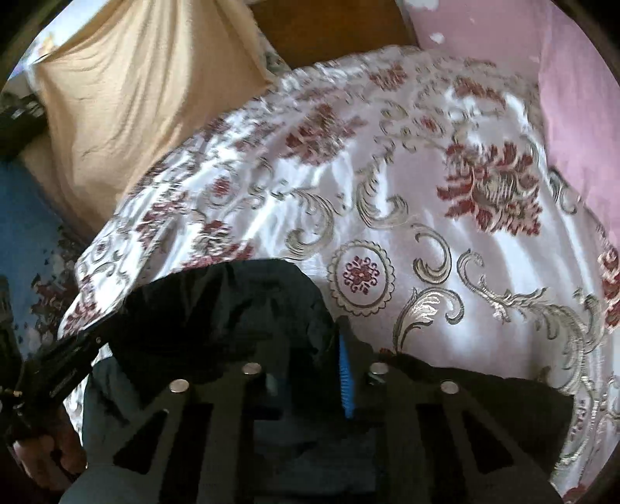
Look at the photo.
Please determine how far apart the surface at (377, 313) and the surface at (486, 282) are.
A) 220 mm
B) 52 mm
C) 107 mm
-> C) 107 mm
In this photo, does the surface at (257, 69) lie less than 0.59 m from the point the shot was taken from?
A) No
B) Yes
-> A) No
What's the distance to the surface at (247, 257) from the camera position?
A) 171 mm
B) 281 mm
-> B) 281 mm
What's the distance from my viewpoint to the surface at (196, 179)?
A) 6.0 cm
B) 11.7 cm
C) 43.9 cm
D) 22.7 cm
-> C) 43.9 cm
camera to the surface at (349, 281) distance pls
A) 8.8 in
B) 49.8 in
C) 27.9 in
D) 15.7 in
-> A) 8.8 in
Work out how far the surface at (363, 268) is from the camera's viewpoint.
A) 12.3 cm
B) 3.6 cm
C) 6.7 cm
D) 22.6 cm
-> D) 22.6 cm
